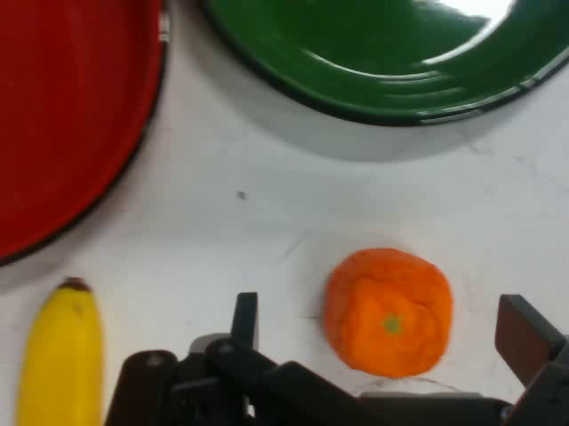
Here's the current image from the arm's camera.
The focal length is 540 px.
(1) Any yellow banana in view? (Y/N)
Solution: Y
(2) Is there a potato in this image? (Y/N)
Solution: N
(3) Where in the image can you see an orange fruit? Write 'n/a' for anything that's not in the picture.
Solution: <388, 311>
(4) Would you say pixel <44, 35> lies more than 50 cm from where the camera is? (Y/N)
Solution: N
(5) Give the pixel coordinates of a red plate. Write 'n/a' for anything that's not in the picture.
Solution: <61, 115>
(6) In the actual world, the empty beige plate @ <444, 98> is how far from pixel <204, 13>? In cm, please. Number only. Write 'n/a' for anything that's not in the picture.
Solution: n/a
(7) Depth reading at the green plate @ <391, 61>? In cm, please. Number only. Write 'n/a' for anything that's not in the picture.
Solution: 28.4
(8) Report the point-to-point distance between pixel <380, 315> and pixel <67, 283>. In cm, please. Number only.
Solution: 16.1
